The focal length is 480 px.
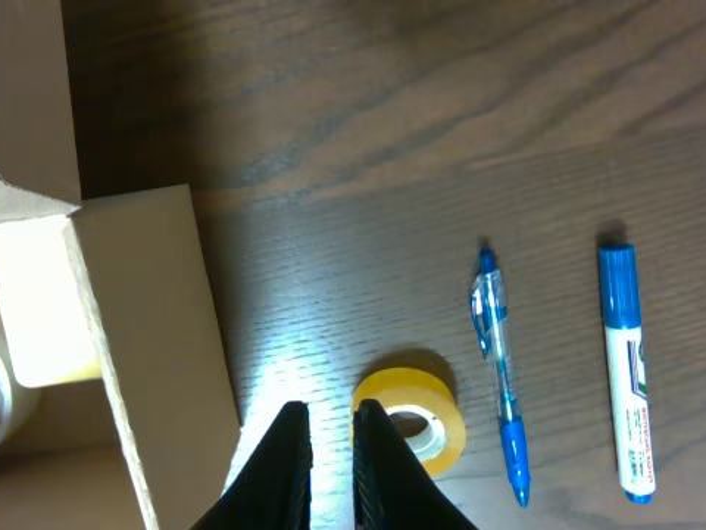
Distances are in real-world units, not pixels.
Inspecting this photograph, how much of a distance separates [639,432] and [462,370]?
90mm

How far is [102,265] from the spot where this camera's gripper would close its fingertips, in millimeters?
83

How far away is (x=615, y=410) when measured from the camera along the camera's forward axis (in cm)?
24.3

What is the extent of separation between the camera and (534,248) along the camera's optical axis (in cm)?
22.9

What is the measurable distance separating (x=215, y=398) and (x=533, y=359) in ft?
0.515

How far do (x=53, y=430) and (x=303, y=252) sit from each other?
0.168 metres

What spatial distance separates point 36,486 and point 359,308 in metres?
0.179

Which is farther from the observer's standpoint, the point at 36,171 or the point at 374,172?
the point at 374,172

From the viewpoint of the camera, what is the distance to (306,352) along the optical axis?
9.49 inches

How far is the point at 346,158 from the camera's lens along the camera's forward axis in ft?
0.710

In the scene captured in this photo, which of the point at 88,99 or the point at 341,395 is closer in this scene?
the point at 88,99

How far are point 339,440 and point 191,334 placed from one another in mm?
105

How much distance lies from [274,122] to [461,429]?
170 millimetres

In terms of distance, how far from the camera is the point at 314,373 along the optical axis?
244 mm

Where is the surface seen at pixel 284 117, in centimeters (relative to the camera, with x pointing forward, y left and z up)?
(21.1, 3.1, 6.6)

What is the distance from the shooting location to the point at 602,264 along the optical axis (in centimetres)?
22.5

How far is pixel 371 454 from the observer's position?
7.0 cm

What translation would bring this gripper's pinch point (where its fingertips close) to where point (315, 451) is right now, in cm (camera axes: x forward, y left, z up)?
(16.2, 1.6, -6.6)

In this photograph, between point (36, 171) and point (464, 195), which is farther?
point (464, 195)

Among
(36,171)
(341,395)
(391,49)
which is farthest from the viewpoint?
(341,395)

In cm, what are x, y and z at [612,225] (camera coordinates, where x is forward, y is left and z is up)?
(22.7, -12.1, 1.8)

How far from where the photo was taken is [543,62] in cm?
20.7

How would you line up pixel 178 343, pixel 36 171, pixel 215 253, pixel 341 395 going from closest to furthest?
pixel 36 171
pixel 178 343
pixel 215 253
pixel 341 395

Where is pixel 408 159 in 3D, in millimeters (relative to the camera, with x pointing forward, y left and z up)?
(217, -25, 47)

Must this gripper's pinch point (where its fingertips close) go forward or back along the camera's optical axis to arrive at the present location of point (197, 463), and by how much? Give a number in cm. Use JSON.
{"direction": "forward", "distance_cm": 9.1}

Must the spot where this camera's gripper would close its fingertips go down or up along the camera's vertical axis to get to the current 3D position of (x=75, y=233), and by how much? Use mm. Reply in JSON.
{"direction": "up", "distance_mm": 43}

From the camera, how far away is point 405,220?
0.224 meters
